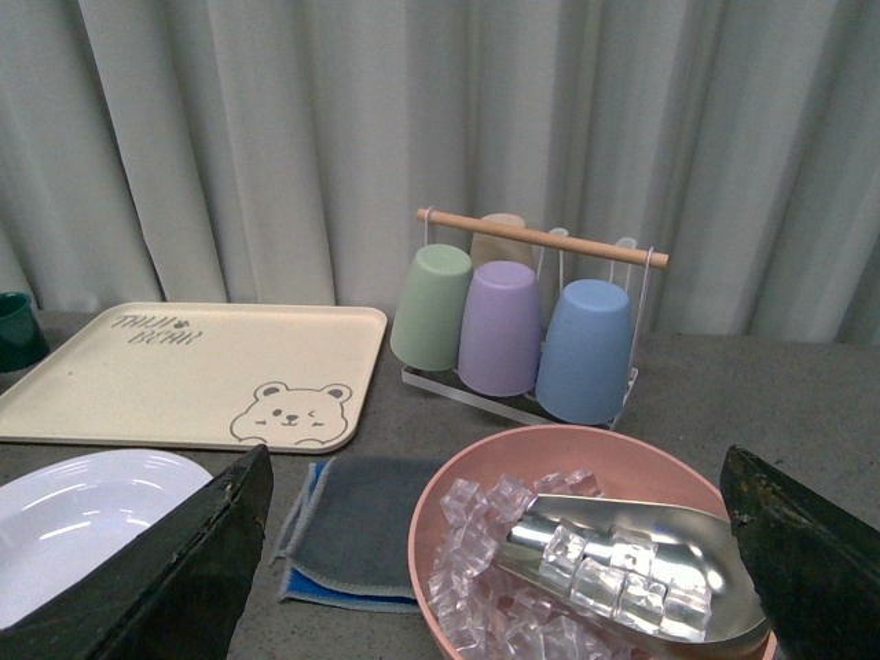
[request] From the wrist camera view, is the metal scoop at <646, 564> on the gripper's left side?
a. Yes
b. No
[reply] b. No
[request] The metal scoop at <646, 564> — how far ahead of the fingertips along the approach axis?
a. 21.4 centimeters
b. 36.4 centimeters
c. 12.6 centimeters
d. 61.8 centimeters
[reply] c. 12.6 centimeters
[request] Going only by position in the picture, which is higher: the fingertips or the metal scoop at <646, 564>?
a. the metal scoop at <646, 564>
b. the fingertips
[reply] b. the fingertips
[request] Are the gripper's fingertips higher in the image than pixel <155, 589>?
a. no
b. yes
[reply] b. yes
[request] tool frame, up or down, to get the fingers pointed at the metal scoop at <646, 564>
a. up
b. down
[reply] b. down
